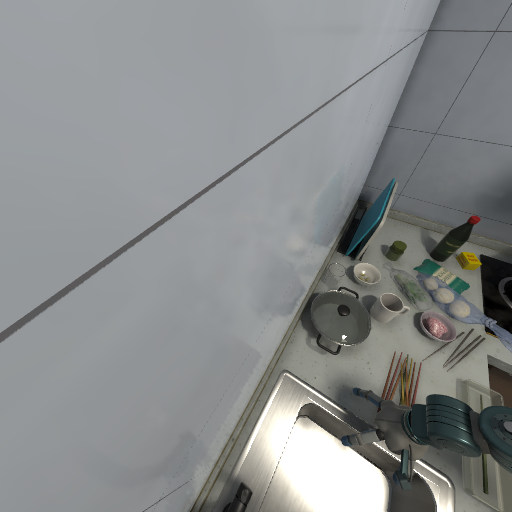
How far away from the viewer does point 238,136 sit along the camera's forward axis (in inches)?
3.95

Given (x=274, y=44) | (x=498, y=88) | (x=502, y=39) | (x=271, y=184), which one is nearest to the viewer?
(x=274, y=44)

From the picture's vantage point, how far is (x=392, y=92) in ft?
1.88

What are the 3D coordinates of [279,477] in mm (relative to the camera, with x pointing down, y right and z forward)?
(720, 76, 677)

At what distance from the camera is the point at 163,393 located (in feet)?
0.46

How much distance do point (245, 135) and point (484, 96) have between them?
1.19 meters

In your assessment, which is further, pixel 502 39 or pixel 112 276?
pixel 502 39

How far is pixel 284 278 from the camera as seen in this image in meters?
0.33

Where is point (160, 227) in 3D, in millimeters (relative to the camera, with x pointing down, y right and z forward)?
(-11, -38, 82)

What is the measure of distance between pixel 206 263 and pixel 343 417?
751 millimetres

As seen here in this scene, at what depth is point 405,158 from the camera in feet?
3.31

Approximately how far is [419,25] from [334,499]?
1316mm

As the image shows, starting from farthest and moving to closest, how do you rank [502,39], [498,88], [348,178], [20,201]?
[498,88] → [502,39] → [348,178] → [20,201]

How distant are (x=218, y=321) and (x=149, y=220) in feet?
0.38

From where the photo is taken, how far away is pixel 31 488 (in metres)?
0.08

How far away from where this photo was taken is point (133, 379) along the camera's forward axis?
0.11 metres

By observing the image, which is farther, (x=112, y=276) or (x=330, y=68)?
(x=330, y=68)

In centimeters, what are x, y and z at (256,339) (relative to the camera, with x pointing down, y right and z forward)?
(13.5, 0.1, 33.7)

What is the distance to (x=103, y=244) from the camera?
0.07 m

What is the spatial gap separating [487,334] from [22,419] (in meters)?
1.20

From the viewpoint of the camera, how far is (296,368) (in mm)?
712

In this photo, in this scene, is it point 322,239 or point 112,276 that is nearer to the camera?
point 112,276

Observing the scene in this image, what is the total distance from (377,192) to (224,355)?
1284 mm
